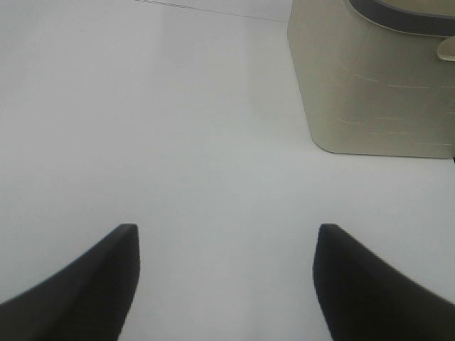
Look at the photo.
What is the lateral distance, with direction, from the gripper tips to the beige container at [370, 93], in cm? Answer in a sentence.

The TCP must translate sideways to align with the beige container at [370, 93], by 16.7 centimetres right.

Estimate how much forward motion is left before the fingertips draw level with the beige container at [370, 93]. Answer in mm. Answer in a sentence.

Ignoring sideways offset, the beige container at [370, 93] is ahead of the fingertips along the gripper's axis by 299 millimetres.

